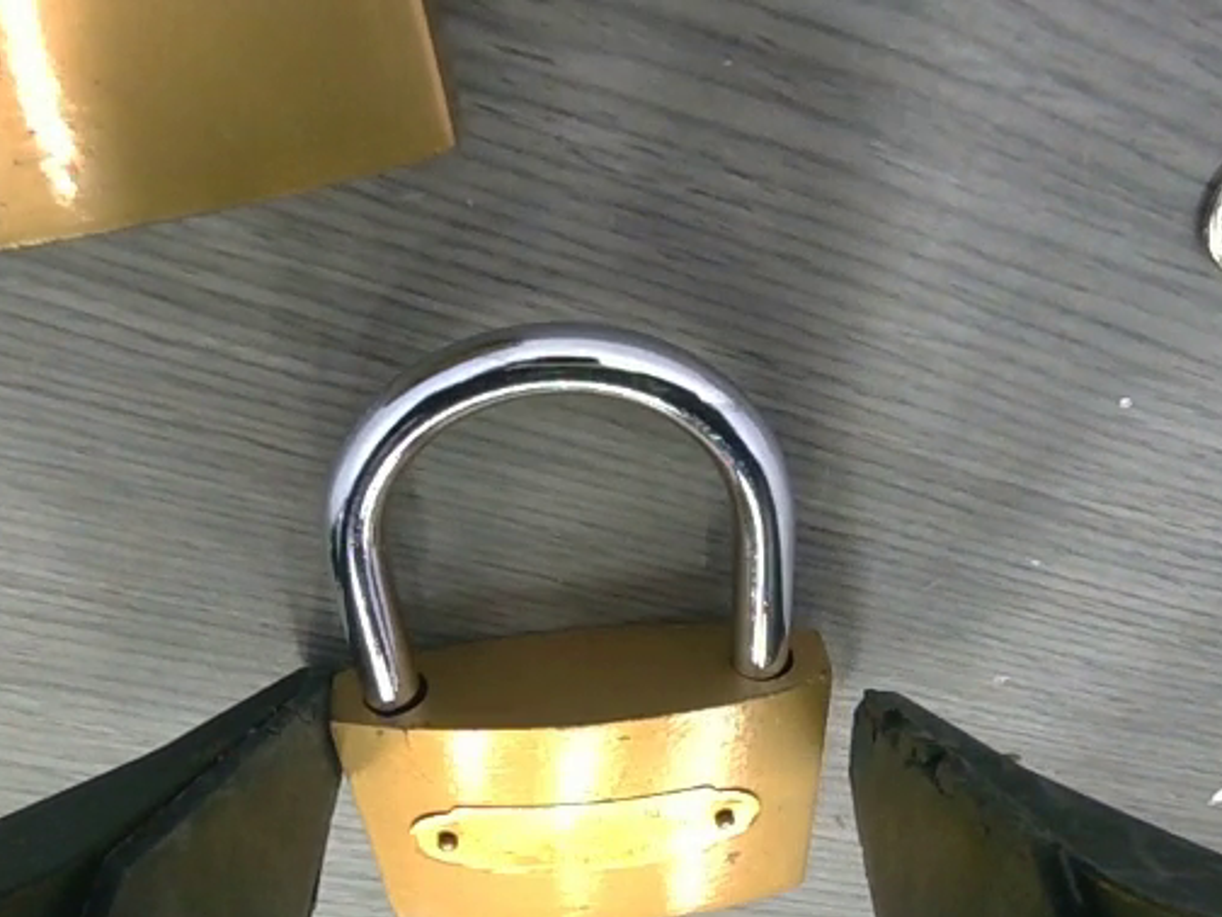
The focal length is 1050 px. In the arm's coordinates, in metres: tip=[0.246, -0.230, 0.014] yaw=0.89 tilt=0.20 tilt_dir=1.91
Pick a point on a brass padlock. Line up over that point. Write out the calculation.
Brass padlock: at (583, 765)
Going straight down, the gripper lands at: (586, 713)
Offset right in the image: about -0.001 m
Offset up in the image: about 0.007 m, after correcting for the viewing angle (in raw pixels, the point is below the landing spot)
Image right, in the arm's axes = (cos(yaw), sin(yaw)) = (cos(0.89), sin(0.89)) = (0.629, 0.777)
Image up, in the arm's axes = (-sin(yaw), cos(yaw)) = (-0.777, 0.629)
Move = offset right * image right + offset up * image up = -0.001 * (0.629, 0.777) + 0.007 * (-0.777, 0.629) = (-0.006, 0.004) m
New position = tip + move = (0.246, -0.230) + (-0.006, 0.004) = (0.240, -0.226) m
Distance to move = sqrt((-0.006)^2 + 0.004^2) = 0.007 m
Lined up already (within 0.02 m)? 0.007 < 0.02, so yes
